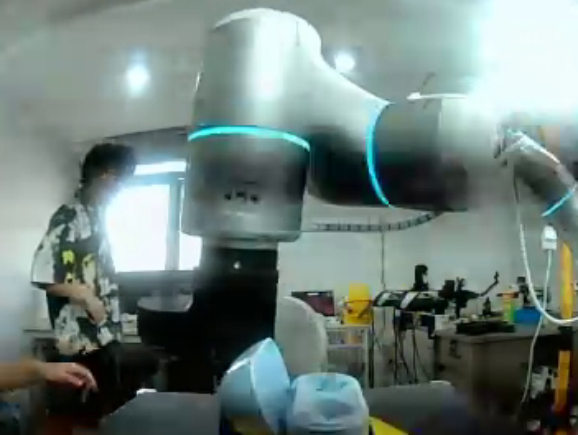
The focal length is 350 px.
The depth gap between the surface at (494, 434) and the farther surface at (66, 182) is 2.49 meters.
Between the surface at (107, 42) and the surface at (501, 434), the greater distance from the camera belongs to the surface at (107, 42).
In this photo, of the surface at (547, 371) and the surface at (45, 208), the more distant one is the surface at (45, 208).
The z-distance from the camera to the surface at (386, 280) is 2.73 meters.
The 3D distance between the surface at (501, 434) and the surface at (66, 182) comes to 3.55 meters.
